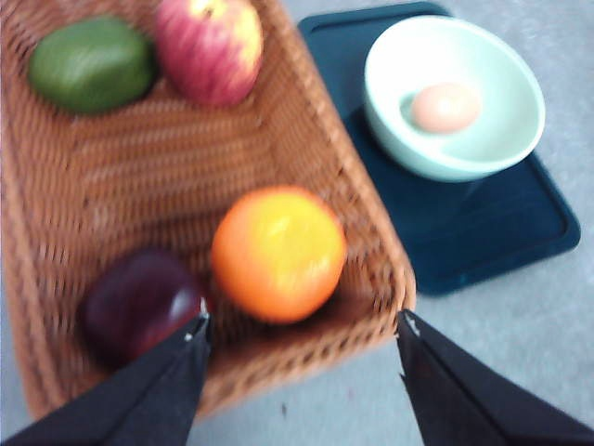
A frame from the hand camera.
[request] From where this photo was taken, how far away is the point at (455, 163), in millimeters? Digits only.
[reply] 283
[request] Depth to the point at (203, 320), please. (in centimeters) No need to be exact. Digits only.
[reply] 12
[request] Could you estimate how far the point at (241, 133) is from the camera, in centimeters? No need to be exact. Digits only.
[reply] 32
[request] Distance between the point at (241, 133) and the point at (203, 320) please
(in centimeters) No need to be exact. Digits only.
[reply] 22
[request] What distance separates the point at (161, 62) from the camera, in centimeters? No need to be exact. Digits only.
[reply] 28
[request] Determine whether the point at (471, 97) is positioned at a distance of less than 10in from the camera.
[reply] No
